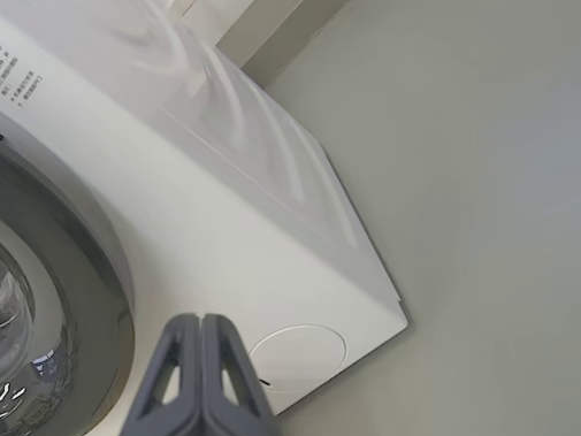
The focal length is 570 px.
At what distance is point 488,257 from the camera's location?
0.611m

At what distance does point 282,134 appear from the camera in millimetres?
719

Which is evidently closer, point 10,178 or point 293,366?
point 10,178

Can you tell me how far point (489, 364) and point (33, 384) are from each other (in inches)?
16.59

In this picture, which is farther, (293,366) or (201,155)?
(293,366)

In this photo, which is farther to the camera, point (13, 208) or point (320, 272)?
point (320, 272)

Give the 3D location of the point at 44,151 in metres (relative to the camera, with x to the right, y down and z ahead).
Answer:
(-0.179, -0.049, 0.391)

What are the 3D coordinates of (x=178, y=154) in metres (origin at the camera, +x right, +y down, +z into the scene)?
(-0.085, -0.048, 0.426)

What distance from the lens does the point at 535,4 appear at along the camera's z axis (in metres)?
0.783

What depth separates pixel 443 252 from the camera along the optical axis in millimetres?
655

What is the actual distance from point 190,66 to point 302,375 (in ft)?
1.145

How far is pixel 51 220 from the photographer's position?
14.90 inches

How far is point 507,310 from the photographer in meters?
0.561

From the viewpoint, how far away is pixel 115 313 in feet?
1.457

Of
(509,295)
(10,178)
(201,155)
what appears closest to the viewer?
(10,178)

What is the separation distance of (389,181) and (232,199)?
0.370 meters

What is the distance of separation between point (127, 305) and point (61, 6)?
0.244 meters

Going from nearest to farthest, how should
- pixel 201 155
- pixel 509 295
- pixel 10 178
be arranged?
pixel 10 178 → pixel 201 155 → pixel 509 295

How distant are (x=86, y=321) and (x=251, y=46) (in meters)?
0.866

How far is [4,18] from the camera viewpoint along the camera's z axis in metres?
0.344

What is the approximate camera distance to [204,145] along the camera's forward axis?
1.547ft

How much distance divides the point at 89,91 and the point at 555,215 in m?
0.446

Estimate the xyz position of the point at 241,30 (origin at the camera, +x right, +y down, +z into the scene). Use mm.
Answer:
(-110, -410, 1252)
